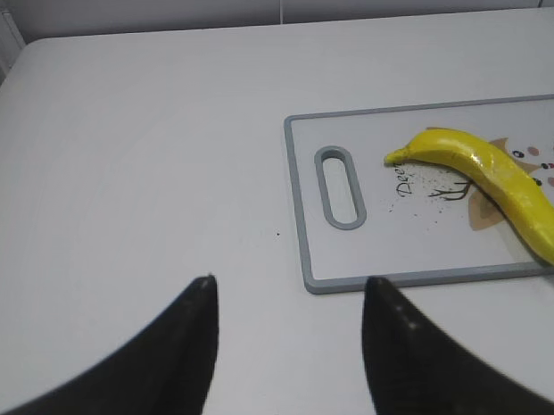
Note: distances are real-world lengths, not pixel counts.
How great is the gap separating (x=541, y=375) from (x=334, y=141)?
0.283 metres

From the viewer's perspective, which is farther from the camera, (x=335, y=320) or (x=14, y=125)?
(x=14, y=125)

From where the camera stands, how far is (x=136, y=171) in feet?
1.572

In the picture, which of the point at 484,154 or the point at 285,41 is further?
the point at 285,41

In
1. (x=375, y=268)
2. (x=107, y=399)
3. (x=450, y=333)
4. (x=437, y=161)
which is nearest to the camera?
(x=107, y=399)

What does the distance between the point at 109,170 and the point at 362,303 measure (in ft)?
0.999

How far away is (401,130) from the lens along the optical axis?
0.486m

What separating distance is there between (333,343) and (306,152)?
0.691 feet

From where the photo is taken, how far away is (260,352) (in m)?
0.348

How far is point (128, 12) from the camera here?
650 mm

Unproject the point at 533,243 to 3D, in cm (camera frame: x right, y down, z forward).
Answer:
(21.5, 3.0, 36.7)

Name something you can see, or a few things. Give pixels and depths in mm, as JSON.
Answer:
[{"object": "bare white table", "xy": [136, 153], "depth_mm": 497}, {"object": "banana", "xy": [493, 176], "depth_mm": 404}, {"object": "cutting board", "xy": [303, 197], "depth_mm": 438}]

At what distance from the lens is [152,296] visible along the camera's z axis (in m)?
0.385

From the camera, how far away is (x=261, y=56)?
1.970 ft

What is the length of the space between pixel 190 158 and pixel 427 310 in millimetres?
288

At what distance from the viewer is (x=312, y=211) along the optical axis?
42.6 cm

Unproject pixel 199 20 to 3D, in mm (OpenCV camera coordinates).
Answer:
(-118, -285, 662)

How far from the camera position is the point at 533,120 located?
1.578 feet
